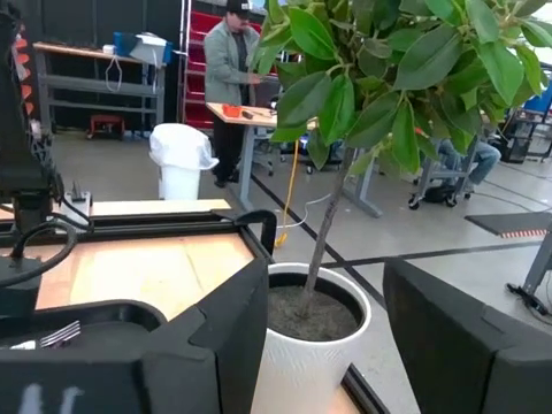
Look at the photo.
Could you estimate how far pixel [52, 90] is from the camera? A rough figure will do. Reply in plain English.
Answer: The camera is separated from pixel [52, 90] by 13 ft.
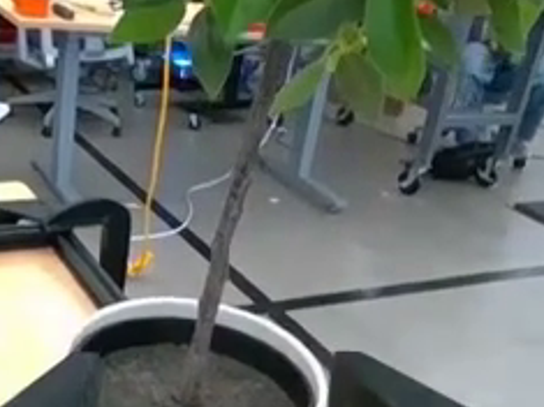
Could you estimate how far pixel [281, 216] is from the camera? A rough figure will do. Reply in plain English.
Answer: The camera is separated from pixel [281, 216] by 11 ft.
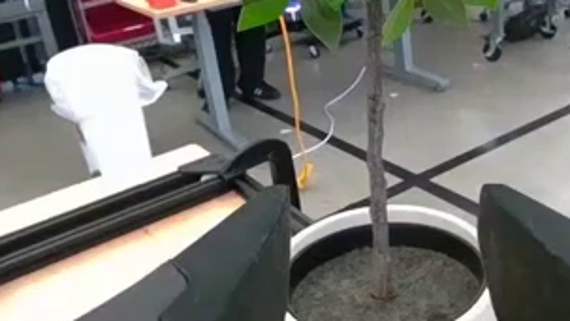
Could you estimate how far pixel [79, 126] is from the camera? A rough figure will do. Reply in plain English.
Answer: The camera is separated from pixel [79, 126] by 9 ft.
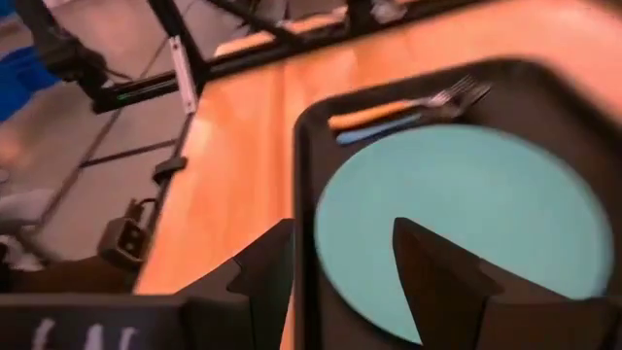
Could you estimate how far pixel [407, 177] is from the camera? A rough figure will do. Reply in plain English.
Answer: The camera is separated from pixel [407, 177] by 1 ft.
